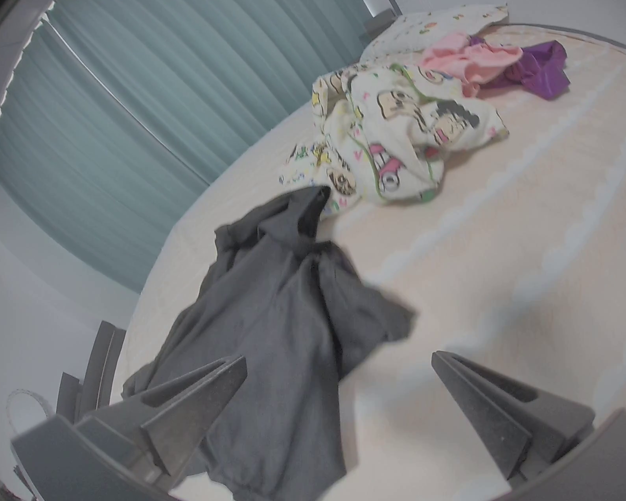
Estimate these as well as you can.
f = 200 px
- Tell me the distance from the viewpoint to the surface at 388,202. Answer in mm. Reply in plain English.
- The surface at 388,202 lies at roughly 188 millimetres from the camera.
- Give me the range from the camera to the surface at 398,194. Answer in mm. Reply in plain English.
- The surface at 398,194 is at a depth of 157 millimetres.
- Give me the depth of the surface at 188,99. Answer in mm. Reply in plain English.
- Along the camera's viewing axis, the surface at 188,99 is 1070 millimetres out.
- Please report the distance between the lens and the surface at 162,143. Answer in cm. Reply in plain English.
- The range from the camera to the surface at 162,143 is 119.7 centimetres.
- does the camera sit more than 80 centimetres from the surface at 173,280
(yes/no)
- no
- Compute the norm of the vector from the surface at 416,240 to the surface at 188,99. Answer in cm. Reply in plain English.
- distance from the surface at 416,240 to the surface at 188,99 is roughly 164.9 centimetres
